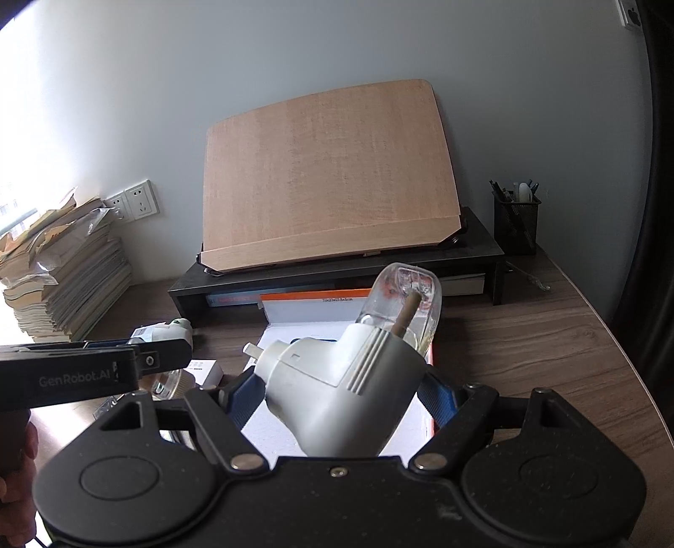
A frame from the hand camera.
Give me the range from the camera to the surface at (133,508).
Options: 0.036 m | 0.009 m | 0.023 m | 0.014 m
-> 0.036 m
Find the depth of the surface at (489,257).
Options: 0.177 m | 1.432 m | 0.714 m | 0.356 m
-> 0.356 m
Camera distance of the surface at (480,323)?
Options: 0.182 m | 0.367 m | 0.090 m
-> 0.367 m
the depth at the surface at (259,362)?
Options: 0.068 m | 0.123 m
-> 0.123 m
Camera-to-surface at (120,81) range?
Options: 0.314 m | 0.908 m | 0.637 m | 0.447 m
-> 0.447 m
I'm checking: the surface at (561,84) further than 0.2 m from the camera?
Options: No | Yes
-> Yes
What distance separates the surface at (230,309) from the camera?
Options: 0.292 m | 0.166 m | 0.514 m
-> 0.514 m
Give me the direct distance from the surface at (480,323) to the surface at (133,508).
Options: 0.200 m | 0.394 m
-> 0.394 m
